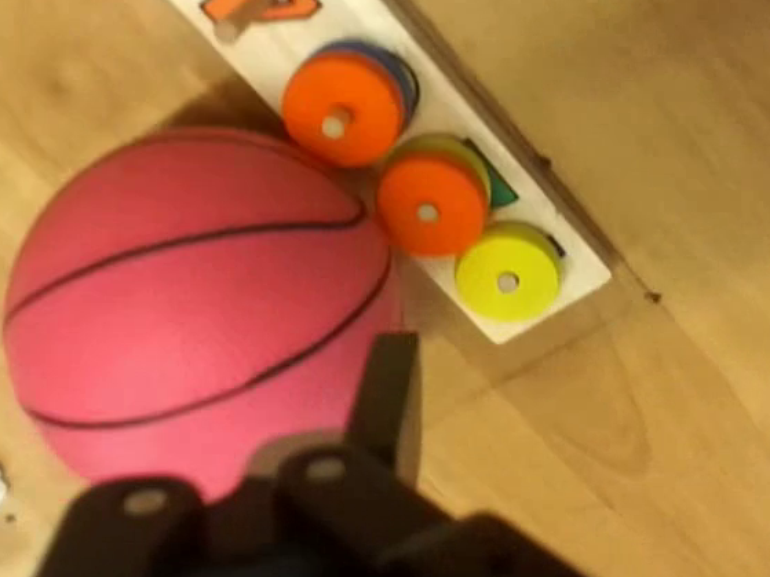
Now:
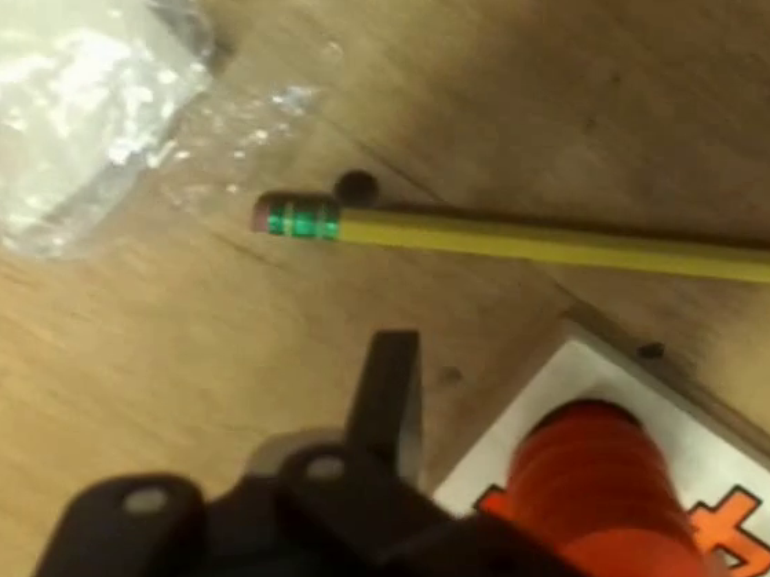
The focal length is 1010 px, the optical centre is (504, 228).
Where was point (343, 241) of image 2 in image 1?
out of view
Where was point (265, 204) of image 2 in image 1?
out of view
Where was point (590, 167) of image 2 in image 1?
out of view
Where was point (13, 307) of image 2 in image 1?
out of view
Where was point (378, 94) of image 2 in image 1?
out of view
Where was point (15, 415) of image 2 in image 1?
out of view
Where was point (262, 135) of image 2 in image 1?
out of view
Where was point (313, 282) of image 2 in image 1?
out of view
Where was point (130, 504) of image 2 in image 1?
on the gripper
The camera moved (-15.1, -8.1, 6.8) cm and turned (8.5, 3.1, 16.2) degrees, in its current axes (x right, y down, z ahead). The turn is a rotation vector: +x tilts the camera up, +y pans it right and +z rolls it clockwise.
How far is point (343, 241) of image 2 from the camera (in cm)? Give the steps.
Same point in image 1: out of view, so can't triangulate
Depth ≈ 22.0 cm
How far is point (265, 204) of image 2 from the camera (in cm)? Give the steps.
Same point in image 1: out of view, so can't triangulate
Depth ≈ 21.0 cm
